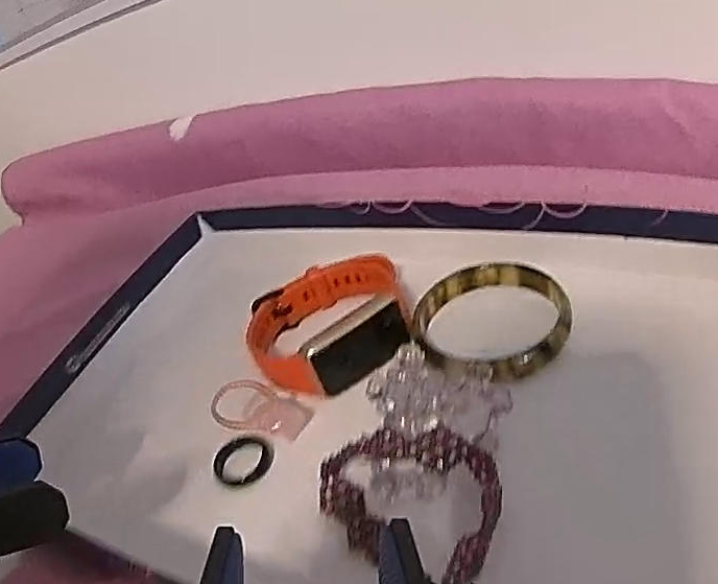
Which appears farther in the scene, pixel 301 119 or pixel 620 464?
pixel 301 119

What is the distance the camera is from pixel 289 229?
318 millimetres

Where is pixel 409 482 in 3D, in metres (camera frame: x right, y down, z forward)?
(0.016, 0.058, 0.189)

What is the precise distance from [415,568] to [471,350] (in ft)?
0.47

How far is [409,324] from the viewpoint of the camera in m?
0.24

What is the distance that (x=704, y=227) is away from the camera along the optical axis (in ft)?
0.71

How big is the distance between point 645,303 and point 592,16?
0.16 m

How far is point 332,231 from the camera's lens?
30.5 cm

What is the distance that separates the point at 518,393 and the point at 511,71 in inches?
7.74

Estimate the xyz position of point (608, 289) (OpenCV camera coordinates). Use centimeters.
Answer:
(9.8, -0.3, 23.8)

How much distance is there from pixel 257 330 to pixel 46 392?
10.1cm

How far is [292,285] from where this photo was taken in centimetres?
27.3

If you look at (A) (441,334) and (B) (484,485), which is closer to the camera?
(B) (484,485)

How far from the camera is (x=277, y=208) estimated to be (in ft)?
1.03

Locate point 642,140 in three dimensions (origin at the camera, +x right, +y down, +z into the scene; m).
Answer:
(0.140, -0.079, 0.291)

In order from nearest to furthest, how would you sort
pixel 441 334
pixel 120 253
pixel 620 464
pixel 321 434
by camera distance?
pixel 620 464 < pixel 321 434 < pixel 441 334 < pixel 120 253

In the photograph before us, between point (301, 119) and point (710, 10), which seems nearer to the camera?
point (710, 10)

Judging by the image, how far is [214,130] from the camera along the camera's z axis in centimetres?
43.0

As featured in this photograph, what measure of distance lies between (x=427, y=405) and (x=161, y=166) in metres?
0.34

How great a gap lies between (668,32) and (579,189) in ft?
0.36

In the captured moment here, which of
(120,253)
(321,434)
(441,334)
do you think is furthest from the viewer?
(120,253)

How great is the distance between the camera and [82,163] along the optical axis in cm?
51.1

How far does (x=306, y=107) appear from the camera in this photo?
1.287ft
